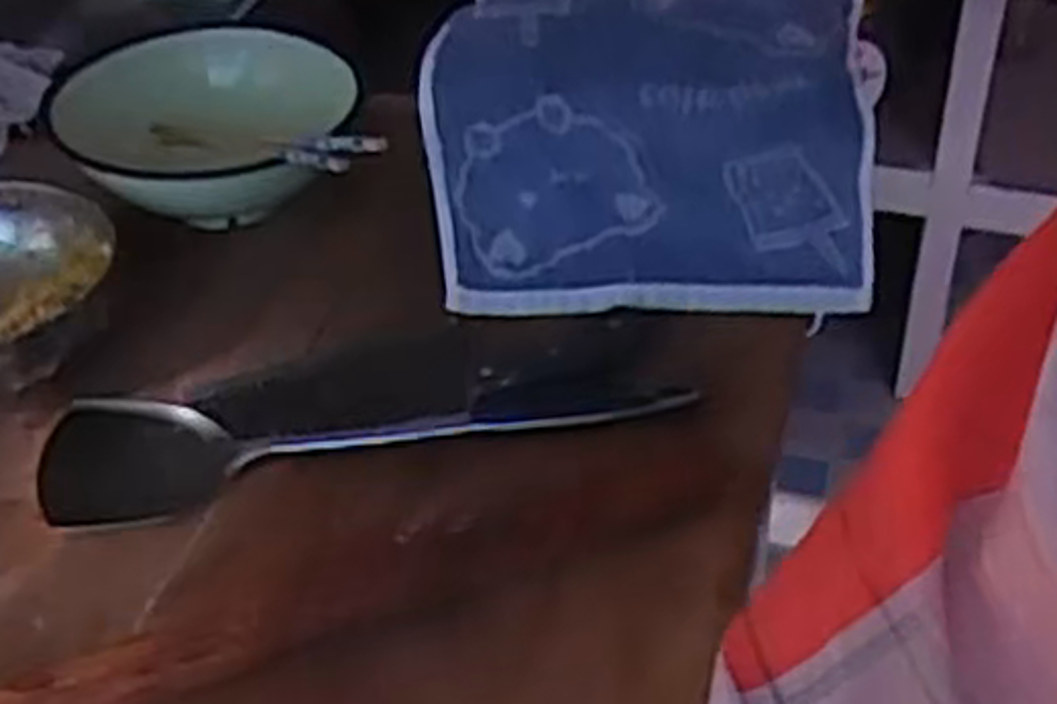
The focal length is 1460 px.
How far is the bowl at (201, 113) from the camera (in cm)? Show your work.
Endpoints: (43, 103), (361, 102)
Physical size ≈ 19.2 cm
Size in pixels = √((361 − 43)² + (103 − 102)²) = 318 px
Distance = focal length × physical size ÷ size in pixels = 1460 × 19.2 ÷ 318 = 88.2 cm
